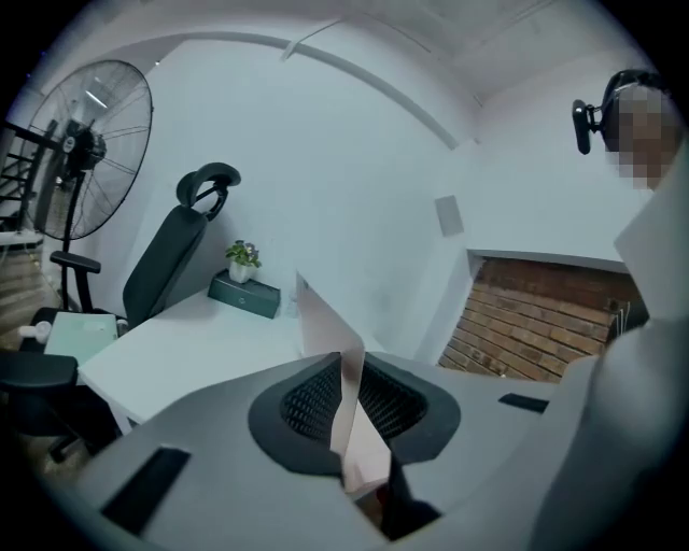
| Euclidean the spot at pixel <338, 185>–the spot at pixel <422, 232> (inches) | 20 |
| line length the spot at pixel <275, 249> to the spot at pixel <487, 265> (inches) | 43 |
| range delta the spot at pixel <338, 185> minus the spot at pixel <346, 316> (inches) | -4 |
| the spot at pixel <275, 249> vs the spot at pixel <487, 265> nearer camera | spot at pixel <275, 249> |
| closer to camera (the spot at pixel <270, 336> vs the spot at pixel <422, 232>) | spot at pixel <270, 336> |
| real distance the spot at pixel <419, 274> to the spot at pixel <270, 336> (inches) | 31 |
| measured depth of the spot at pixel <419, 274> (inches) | 34 |
